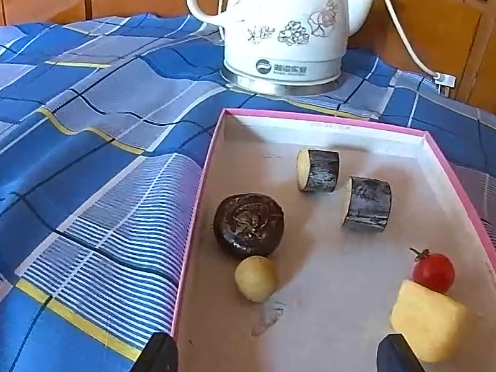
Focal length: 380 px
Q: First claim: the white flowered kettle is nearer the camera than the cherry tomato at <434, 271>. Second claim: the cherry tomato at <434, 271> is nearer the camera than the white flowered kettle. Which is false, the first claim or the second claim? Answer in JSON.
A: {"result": "the first claim"}
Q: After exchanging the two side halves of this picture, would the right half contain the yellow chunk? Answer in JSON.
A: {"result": "no"}
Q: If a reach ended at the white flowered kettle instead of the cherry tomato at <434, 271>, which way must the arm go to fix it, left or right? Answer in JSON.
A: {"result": "right"}
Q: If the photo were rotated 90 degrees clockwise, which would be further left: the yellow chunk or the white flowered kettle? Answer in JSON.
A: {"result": "the yellow chunk"}
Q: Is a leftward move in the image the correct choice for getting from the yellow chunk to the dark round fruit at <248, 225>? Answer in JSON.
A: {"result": "yes"}
